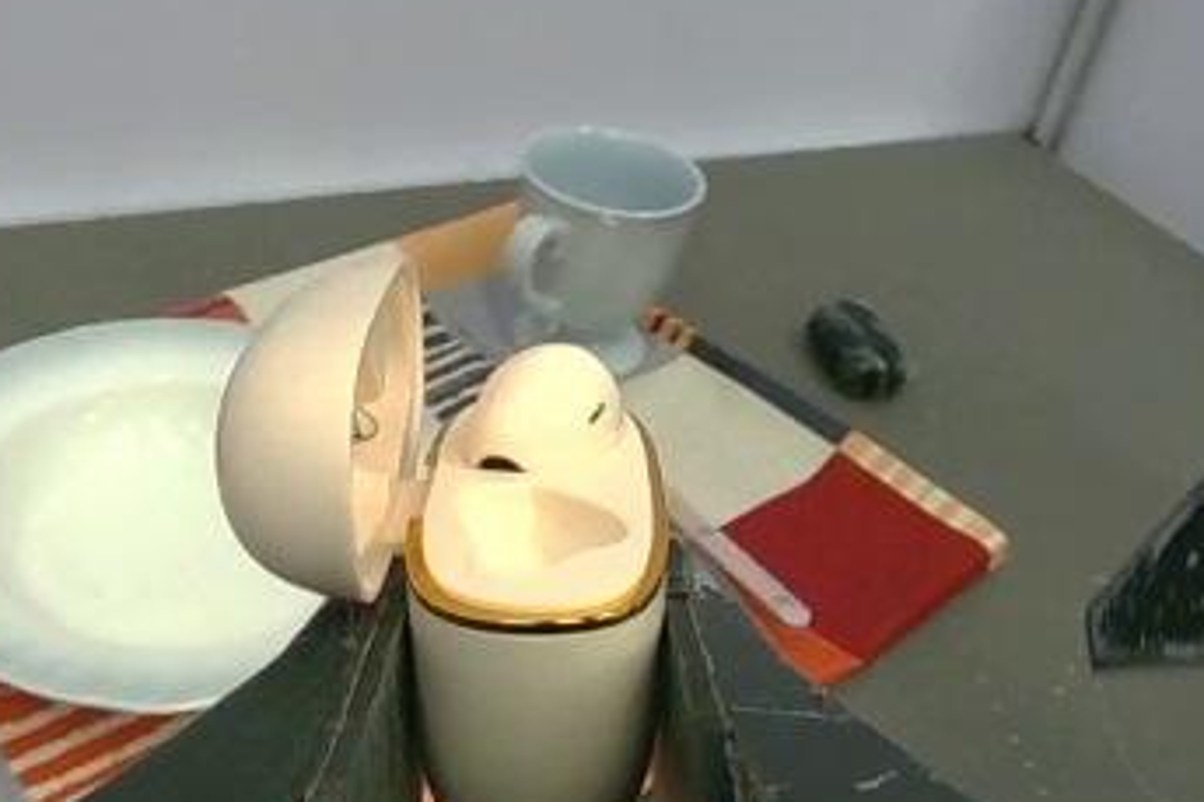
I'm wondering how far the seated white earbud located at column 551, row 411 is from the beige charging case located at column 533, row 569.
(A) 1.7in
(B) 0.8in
B
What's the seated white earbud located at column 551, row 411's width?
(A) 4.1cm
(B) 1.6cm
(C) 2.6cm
B
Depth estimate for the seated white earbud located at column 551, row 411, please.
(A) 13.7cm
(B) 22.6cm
A
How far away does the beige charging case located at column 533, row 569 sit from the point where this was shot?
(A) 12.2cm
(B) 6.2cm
A
